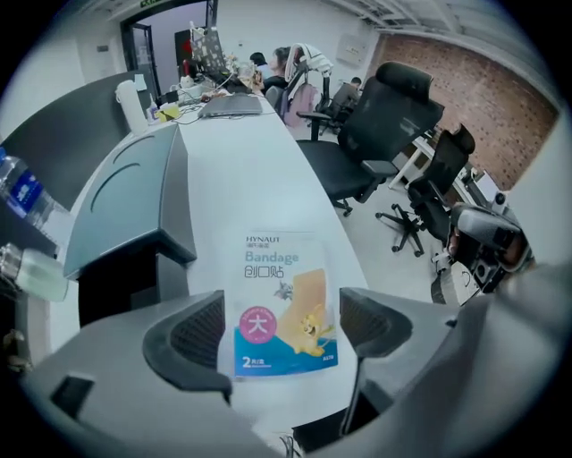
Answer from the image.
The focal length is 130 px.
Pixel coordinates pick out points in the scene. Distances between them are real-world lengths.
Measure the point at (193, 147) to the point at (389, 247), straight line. 1555 millimetres
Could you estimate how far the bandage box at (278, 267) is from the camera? 136 millimetres
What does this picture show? A gripper is positioned around a bandage packet above a long white desk in an office, with black office chairs to the right and people in the background.
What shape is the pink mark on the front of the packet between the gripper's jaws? The pink mark is round.
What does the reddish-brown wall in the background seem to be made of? Bricks.
